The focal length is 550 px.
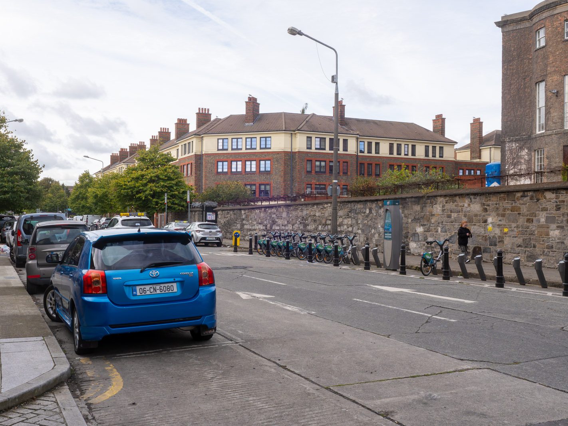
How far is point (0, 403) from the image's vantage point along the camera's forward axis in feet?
14.5

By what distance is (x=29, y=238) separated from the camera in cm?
1741

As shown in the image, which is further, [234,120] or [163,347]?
[234,120]

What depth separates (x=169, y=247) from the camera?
22.6ft

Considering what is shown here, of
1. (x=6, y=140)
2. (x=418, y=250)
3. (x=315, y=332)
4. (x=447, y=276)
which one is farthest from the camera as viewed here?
(x=6, y=140)

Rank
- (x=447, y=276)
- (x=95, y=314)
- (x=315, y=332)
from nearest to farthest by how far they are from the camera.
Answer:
(x=95, y=314)
(x=315, y=332)
(x=447, y=276)

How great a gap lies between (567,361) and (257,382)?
3498 mm

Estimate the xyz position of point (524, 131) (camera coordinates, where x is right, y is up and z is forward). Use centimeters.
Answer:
(1290, 440, 2938)

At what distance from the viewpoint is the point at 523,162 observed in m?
29.0

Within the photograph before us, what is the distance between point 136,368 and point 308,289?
23.4ft

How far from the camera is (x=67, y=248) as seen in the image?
790 cm

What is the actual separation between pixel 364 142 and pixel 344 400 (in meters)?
70.8

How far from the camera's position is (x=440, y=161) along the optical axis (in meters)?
77.3

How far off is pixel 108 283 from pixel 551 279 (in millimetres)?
12650

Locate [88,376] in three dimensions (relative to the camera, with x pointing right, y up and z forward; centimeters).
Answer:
(-200, -168, 561)

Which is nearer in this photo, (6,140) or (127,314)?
(127,314)

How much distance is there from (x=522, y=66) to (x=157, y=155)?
43.9 meters

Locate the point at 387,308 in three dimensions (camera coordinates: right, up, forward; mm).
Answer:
(1864, -1717, 9836)

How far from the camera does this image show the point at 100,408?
183 inches

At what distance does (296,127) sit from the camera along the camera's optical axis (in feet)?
230

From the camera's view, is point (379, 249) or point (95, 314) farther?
point (379, 249)

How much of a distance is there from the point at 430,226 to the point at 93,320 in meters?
19.3

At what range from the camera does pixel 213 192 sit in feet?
200
